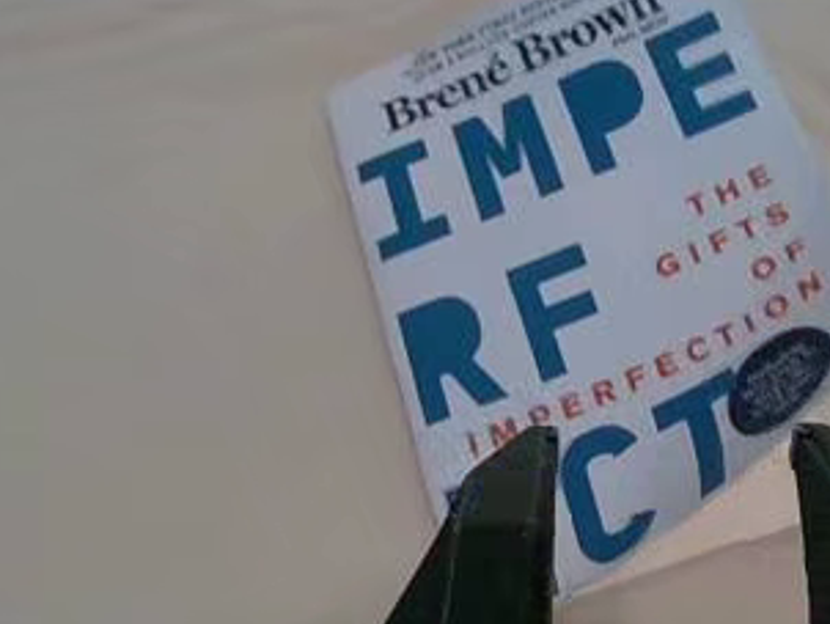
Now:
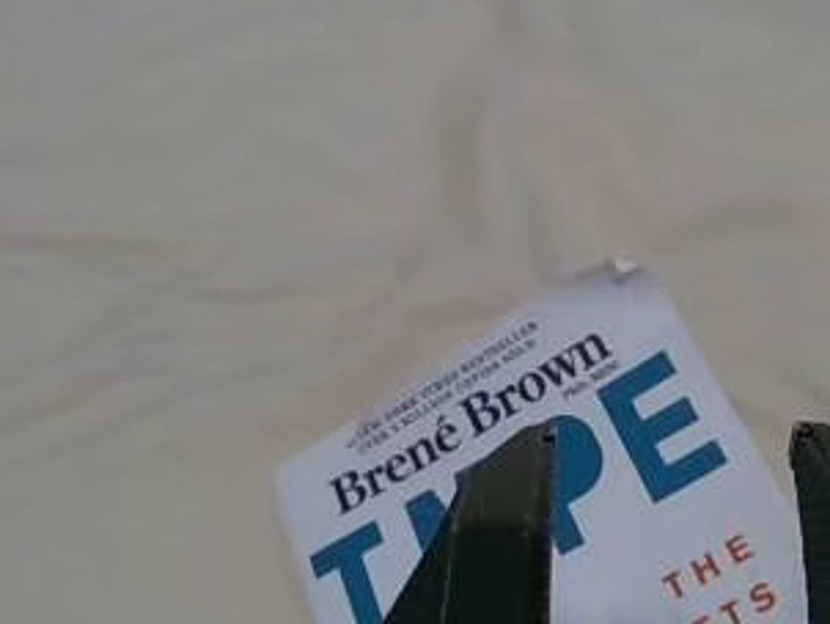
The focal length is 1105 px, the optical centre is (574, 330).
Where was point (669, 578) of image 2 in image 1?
[692, 198]
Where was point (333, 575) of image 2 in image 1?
[378, 181]
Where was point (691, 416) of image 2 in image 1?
[729, 68]
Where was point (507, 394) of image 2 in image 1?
[559, 38]
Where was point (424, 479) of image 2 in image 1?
[472, 107]
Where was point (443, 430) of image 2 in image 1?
[496, 65]
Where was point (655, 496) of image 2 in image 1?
[688, 132]
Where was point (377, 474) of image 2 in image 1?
[428, 100]
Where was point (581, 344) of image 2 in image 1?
out of view
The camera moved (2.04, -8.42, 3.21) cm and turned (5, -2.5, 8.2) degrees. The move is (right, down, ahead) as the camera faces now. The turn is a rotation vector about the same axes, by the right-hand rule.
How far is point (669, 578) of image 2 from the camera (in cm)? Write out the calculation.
Same point in image 1: (692, 198)
Lens distortion: small
With the camera's turn undone = (692, 198) rotated by (-5, 2.5, -8.2) degrees = (727, 275)
Parallax in y = 275 - 578 = -303 px
Pixels from centre = 275 - 330 = -55 px
Depth = (focal length · move down - pixels from centre · move ahead) / parallax = (1105 · (-8.42) - (-55) · 3.21) / (-303) = (-9304.1 - (-176.55)) / (-303) = -9127.55 / (-303) = 30.1 cm
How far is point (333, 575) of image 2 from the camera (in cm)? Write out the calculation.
Same point in image 1: (378, 181)
Lens distortion: small
With the camera's turn undone = (378, 181) rotated by (-5, 2.5, -8.2) degrees = (416, 304)
Parallax in y = 304 - 575 = -271 px
Pixels from centre = 304 - 330 = -26 px
Depth = (focal length · move down - pixels from centre · move ahead) / parallax = (1105 · (-8.42) - (-26) · 3.21) / (-271) = (-9304.1 - (-83.46)) / (-271) = -9220.64 / (-271) = 34.0 cm
